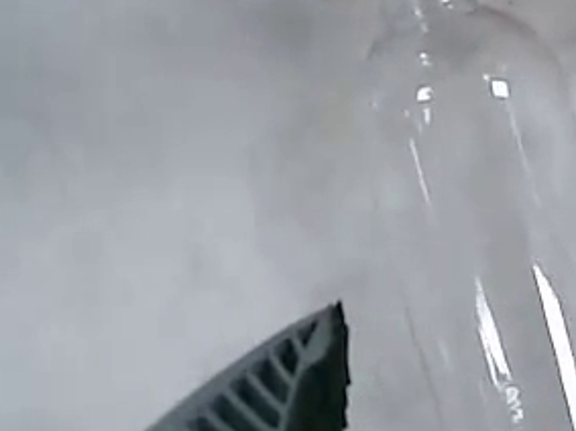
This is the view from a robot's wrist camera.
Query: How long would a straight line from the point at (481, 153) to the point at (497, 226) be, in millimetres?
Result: 17 millimetres
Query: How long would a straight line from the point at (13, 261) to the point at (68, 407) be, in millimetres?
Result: 33 millimetres
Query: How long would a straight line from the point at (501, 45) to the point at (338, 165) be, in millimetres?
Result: 43 millimetres
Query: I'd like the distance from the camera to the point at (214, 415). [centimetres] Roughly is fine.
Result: 11 centimetres
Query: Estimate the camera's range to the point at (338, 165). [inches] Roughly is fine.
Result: 8 inches
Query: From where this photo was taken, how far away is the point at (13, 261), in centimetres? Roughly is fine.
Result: 20 centimetres
